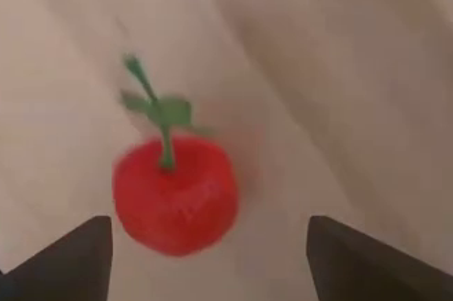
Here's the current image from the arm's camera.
1. What is the remaining forward travel for the fingers to reach the green stem at 167,149?
31 millimeters.
2. Operator check: the green stem at 167,149 left or right of TCP?
Left.
